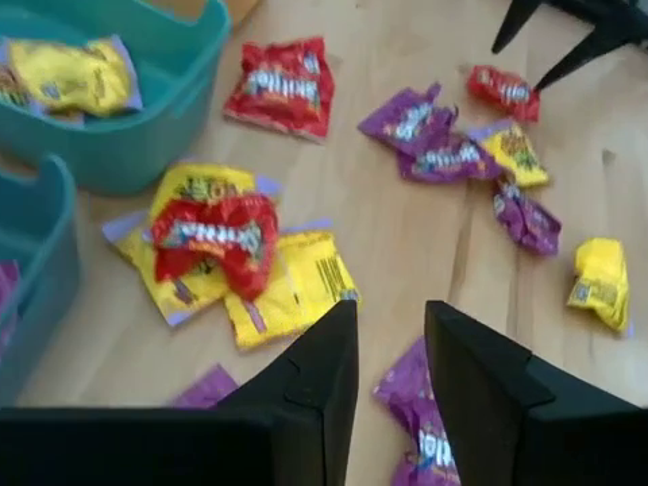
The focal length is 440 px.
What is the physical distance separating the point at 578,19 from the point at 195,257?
1.997ft

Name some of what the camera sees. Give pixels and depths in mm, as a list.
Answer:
- purple packet [415,419]: 247 mm

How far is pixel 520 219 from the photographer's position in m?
0.34

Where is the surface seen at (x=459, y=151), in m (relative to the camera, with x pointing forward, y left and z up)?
(0.364, -0.115, 0.077)

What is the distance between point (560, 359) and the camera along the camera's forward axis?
0.998 feet

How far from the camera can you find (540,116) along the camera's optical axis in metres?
0.44

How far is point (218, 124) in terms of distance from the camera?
0.34 m

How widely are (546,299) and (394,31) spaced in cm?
31.1

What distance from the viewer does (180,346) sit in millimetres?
253

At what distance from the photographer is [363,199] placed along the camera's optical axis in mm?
336

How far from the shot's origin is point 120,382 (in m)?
0.24

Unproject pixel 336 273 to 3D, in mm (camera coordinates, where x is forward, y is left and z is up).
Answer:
(285, -9, -20)

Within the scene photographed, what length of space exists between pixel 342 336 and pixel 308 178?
0.26 metres

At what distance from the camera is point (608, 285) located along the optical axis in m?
0.32

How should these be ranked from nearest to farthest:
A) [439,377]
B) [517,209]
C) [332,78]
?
1. [439,377]
2. [517,209]
3. [332,78]

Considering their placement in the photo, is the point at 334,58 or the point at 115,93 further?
the point at 334,58

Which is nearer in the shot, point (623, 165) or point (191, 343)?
point (191, 343)
